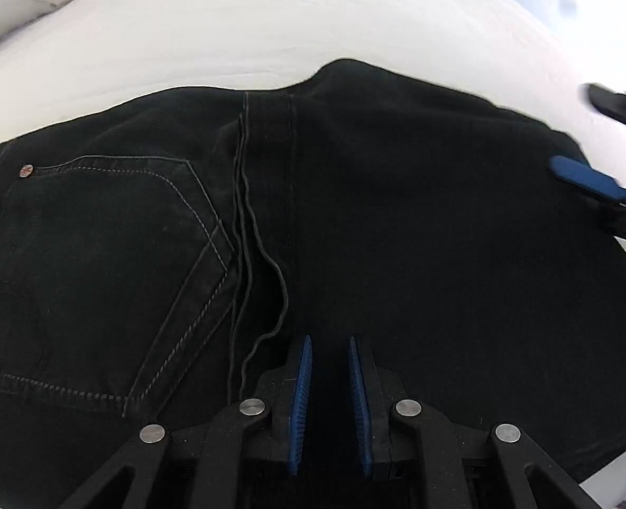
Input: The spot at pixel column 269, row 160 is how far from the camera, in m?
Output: That's 0.152 metres.
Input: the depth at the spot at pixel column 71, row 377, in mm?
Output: 107 millimetres or so.
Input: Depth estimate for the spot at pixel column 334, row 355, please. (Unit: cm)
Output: It's 12.1 centimetres away.
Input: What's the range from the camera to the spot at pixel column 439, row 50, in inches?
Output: It's 11.9 inches away.
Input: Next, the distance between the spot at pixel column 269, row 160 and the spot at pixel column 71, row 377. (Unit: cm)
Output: Roughly 13.4 centimetres in a straight line.
